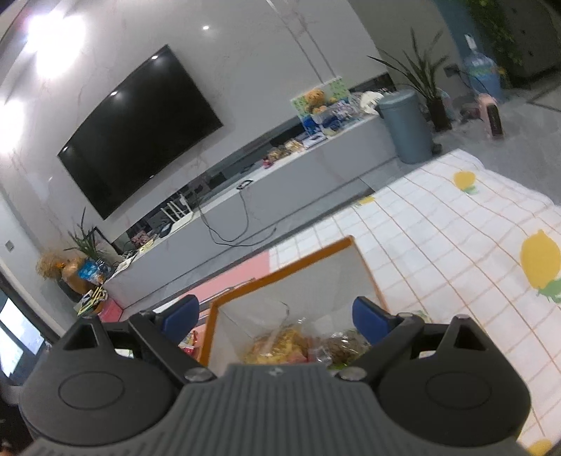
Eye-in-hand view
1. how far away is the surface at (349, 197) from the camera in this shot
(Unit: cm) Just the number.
141.1
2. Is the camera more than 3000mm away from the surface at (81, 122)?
no
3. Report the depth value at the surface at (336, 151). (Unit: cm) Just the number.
143.2
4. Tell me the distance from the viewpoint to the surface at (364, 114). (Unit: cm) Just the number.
140.7
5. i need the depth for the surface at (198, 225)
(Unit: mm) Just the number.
1609
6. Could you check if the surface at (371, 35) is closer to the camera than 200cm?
yes
